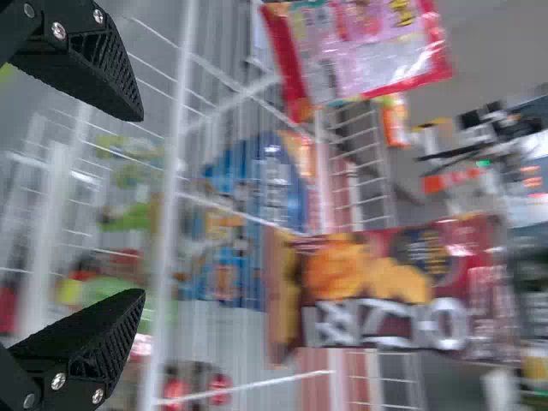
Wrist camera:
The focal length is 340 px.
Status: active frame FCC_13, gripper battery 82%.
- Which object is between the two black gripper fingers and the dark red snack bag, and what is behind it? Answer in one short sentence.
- A white wire rack is between them, with a blue package behind its wires.
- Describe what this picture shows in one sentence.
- A blurry view past two black gripper fingers shows white wire racks and colourful snack packages, with a cluttered room in the background.
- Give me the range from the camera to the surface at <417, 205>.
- 152 cm.
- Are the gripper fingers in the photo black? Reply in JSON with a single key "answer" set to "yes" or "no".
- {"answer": "yes"}
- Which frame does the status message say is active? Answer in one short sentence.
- The active frame is FCC_13.
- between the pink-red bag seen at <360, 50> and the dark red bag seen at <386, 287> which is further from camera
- The pink-red bag.
